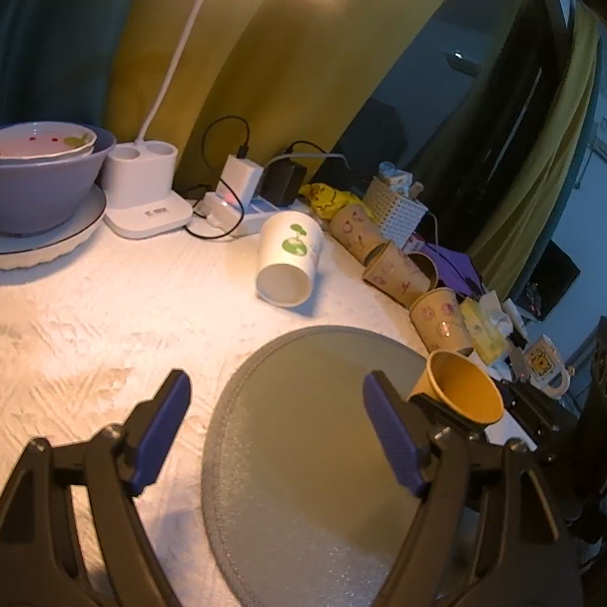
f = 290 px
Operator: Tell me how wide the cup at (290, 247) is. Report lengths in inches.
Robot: I'd put it at 2.2 inches.
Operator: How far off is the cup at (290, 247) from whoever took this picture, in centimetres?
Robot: 26.4 centimetres from the camera.
